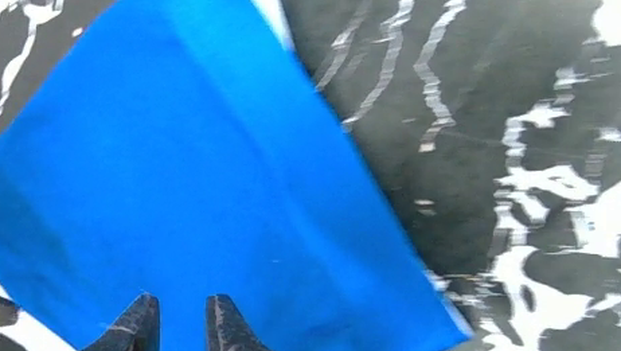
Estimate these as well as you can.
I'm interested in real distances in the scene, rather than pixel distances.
distance from point (x=249, y=315) to point (x=231, y=53): 100 millimetres
depth of point (x=231, y=53): 194 millimetres
camera range to point (x=434, y=276): 201 millimetres
front-most of point (x=249, y=315), point (x=484, y=214): Point (x=484, y=214)
point (x=399, y=88) z-depth: 196 millimetres
